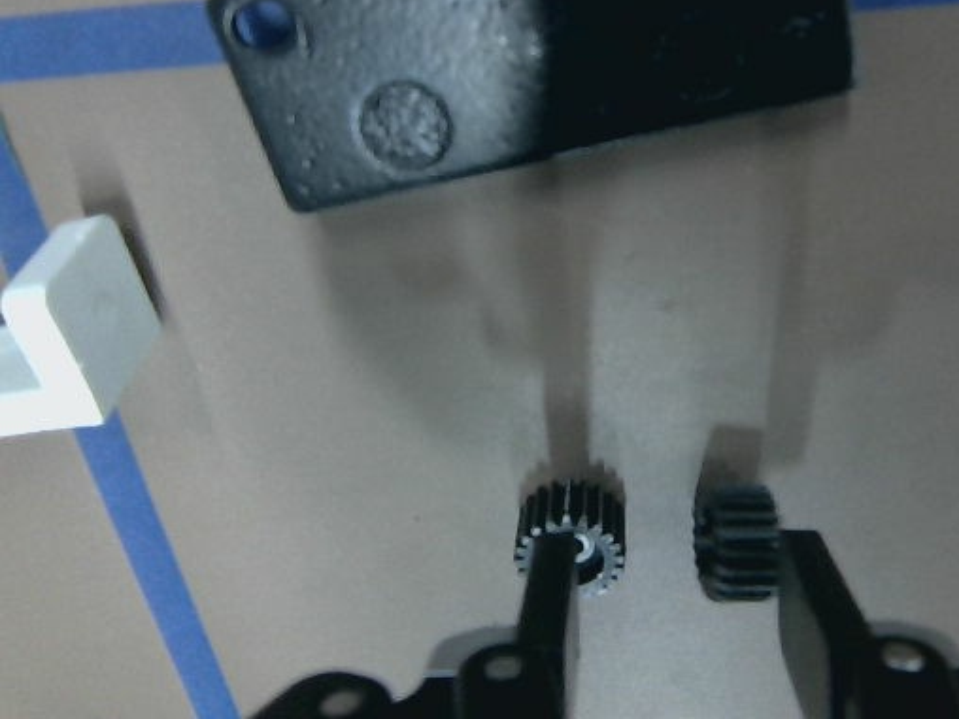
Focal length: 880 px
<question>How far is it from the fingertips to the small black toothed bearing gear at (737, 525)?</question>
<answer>1.5 cm</answer>
